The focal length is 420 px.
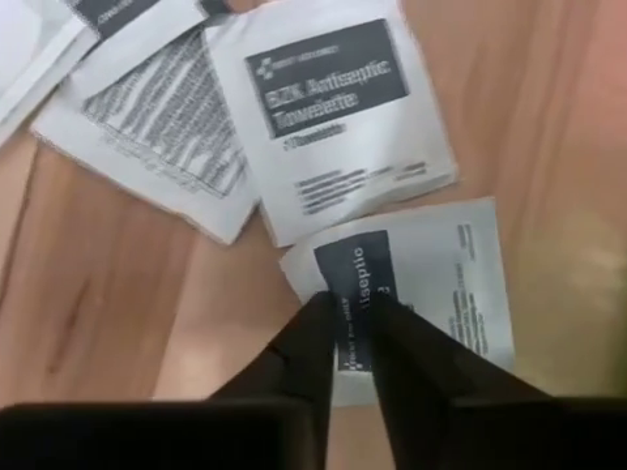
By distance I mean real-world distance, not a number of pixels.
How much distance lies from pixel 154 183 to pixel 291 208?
31 mm

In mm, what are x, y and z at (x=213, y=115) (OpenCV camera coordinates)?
(-22, -27, 95)

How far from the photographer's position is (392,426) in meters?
0.084

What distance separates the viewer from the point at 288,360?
0.069 meters

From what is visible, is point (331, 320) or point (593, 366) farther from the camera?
point (593, 366)

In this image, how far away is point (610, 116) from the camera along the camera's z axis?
0.105m

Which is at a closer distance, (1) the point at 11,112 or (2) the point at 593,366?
(1) the point at 11,112

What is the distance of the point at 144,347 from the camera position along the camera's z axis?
9.9 cm

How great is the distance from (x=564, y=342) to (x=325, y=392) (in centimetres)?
7.6

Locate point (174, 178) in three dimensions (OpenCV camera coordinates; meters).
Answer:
(-0.031, -0.013, 0.095)

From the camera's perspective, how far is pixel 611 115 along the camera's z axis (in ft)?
0.345

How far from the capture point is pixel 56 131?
0.297ft

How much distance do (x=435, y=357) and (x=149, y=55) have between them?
84 mm

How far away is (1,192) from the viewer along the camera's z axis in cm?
8.9

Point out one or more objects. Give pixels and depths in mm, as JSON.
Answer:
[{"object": "squarish white packet", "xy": [412, 294], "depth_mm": 104}]

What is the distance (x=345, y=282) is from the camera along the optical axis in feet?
0.337

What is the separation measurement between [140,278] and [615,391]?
0.127 m
